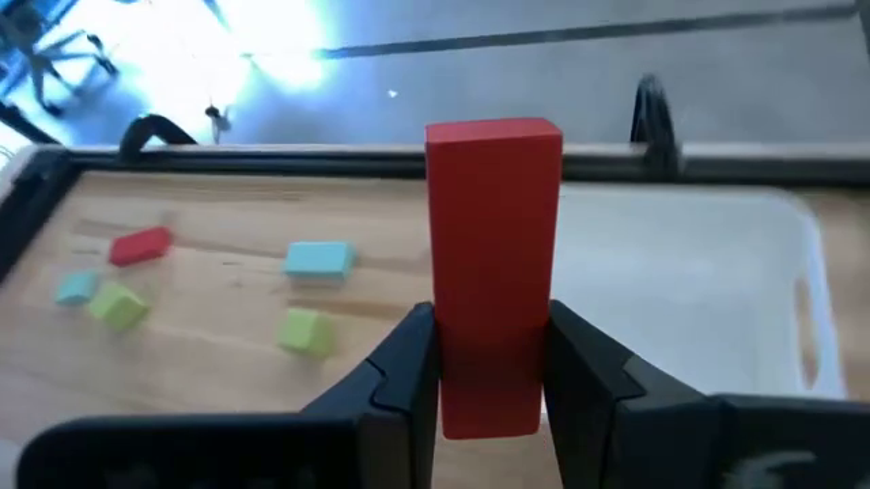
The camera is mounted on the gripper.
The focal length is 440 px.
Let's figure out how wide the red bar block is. Around 2.4 centimeters.
